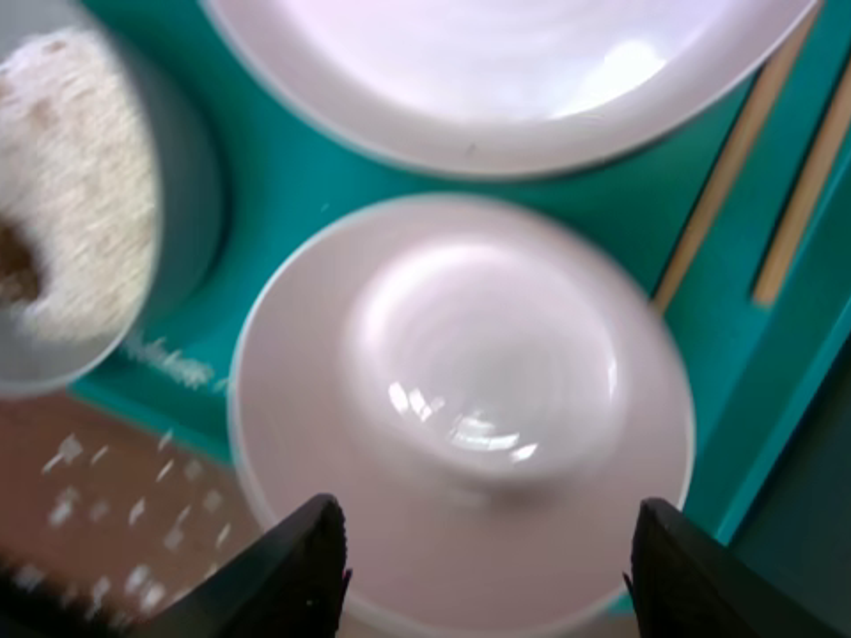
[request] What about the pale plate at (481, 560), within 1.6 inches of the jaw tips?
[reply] Nope
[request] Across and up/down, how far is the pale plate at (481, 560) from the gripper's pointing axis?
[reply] Left by 0.1 inches and down by 2.5 inches
